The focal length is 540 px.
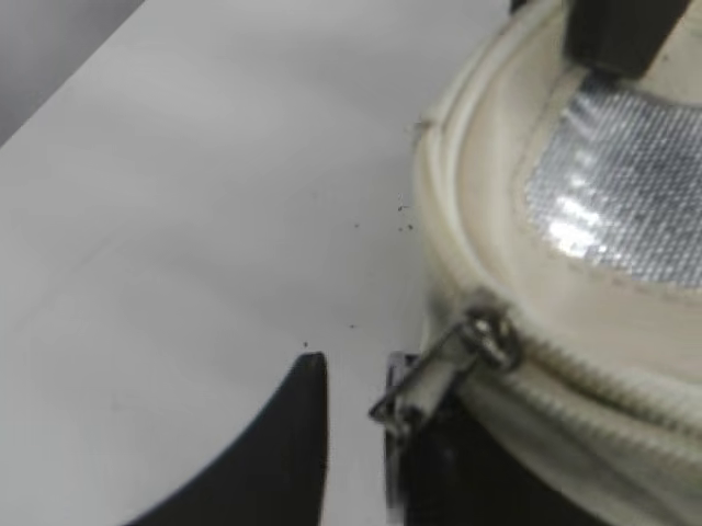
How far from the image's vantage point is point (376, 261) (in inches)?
9.08

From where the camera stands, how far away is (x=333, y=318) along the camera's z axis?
0.221 m

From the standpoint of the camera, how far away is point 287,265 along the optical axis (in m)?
0.234

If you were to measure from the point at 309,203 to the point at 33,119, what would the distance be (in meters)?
0.160

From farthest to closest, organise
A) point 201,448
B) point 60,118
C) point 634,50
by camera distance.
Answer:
point 60,118
point 201,448
point 634,50

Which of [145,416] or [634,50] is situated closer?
[634,50]

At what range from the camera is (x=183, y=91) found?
0.935ft

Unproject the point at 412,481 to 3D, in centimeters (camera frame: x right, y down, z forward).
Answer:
(1.1, 4.3, 9.9)

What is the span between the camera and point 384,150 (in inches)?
10.04

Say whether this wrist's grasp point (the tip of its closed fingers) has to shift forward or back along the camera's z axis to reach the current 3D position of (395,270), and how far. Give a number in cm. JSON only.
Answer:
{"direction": "forward", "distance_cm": 10.8}

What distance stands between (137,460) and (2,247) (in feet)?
0.409

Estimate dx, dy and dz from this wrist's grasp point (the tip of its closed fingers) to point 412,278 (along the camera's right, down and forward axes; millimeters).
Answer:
(23, -21, 105)

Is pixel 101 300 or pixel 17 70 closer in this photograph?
pixel 101 300

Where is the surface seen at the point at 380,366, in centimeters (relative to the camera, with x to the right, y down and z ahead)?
(1.1, 4.7, 21.1)

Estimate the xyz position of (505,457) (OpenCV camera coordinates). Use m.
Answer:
(0.022, 0.031, 0.079)

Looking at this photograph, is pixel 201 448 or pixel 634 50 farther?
pixel 201 448

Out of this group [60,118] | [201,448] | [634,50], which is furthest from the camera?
[60,118]

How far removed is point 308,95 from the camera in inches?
10.81

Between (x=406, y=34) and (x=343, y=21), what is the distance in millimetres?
36

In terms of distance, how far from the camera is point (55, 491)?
0.663 ft

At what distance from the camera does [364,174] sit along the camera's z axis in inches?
9.84

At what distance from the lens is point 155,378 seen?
0.217 m

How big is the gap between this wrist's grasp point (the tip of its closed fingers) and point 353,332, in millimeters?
98

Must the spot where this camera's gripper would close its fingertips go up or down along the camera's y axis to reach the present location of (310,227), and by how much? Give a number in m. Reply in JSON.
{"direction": "up", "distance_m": 0.043}

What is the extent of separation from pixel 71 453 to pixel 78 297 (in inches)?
2.57

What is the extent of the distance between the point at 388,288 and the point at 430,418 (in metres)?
0.135
